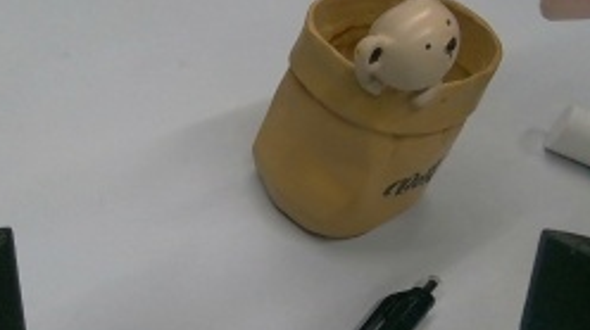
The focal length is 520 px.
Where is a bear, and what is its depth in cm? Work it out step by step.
Position in the image: (410, 41)
Edge pixels: (378, 16), (448, 70)
Apparent span = √((448 - 378)² + (70 - 16)²) = 88 px
True span ≈ 2.6 cm
Depth = focal length × true span / apparent span = 520 × 2.6 / 88 = 15.4 cm
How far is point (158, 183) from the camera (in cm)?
23.1
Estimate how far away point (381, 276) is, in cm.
21.5
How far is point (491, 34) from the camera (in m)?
0.196
